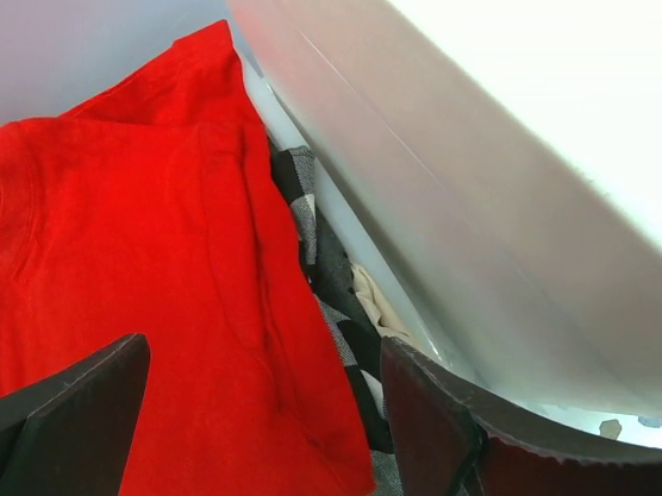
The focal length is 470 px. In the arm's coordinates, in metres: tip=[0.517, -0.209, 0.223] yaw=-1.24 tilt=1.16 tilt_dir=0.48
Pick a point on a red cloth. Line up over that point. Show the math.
Red cloth: pixel (129, 213)
Spot straight below the gripper: (315, 362)
Gap right in the picture ~ -0.129 m
Gap up in the picture ~ 0.101 m
Picture right, in the arm's axes = (cos(yaw), sin(yaw)) = (cos(-1.24), sin(-1.24)) = (0.325, -0.946)
Picture up, in the arm's axes = (-sin(yaw), cos(yaw)) = (0.946, 0.325)
Move = gap right * picture right + gap up * picture up = -0.129 * (0.325, -0.946) + 0.101 * (0.946, 0.325) = (0.054, 0.155) m
Goal = tip + move = (0.517, -0.209) + (0.054, 0.155) = (0.571, -0.054) m
Length of the move = sqrt(0.054**2 + 0.155**2) = 0.164 m
Already lined up (within 0.02 m)? 0.164 >= 0.02, so no
